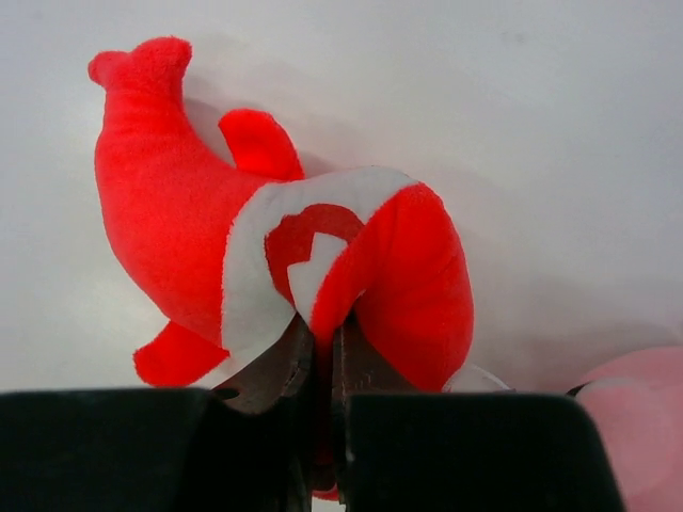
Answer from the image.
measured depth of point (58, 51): 23.3 cm
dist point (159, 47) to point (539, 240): 20.0 cm
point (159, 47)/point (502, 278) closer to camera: point (159, 47)
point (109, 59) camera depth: 17.7 cm
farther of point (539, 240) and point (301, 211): point (539, 240)
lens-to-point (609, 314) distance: 22.0 cm
